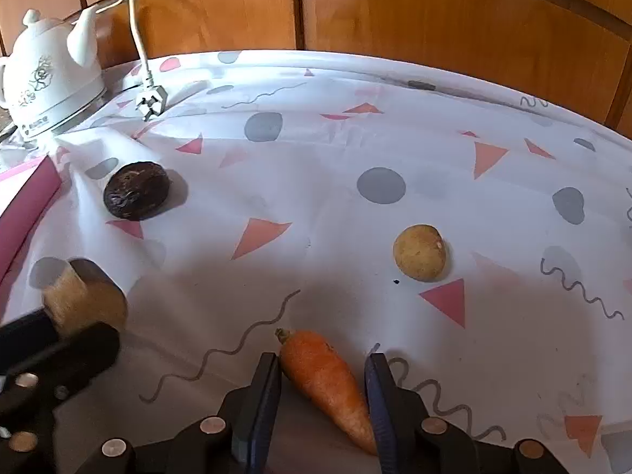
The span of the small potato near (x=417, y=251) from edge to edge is 26 millimeters.
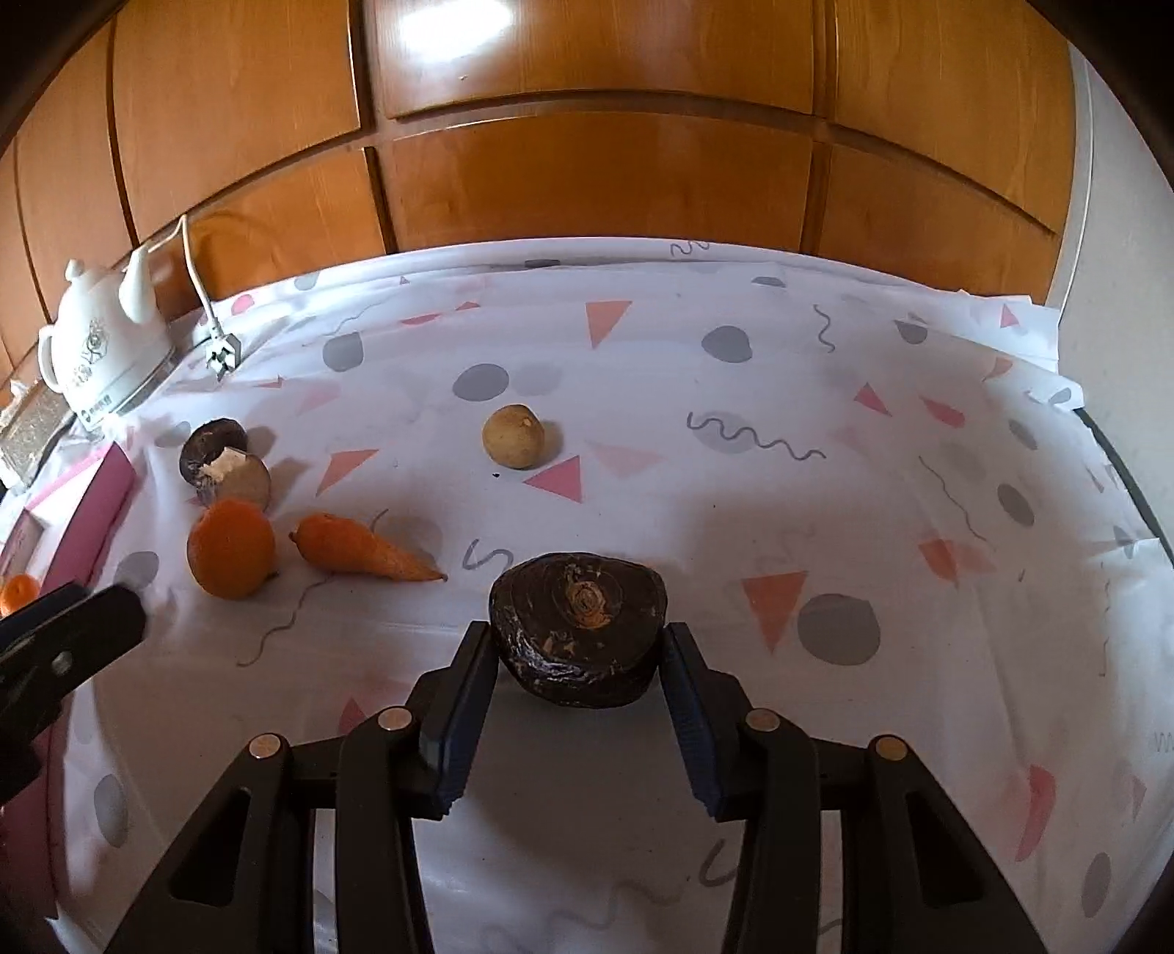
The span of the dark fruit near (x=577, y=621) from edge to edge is 43 millimeters.
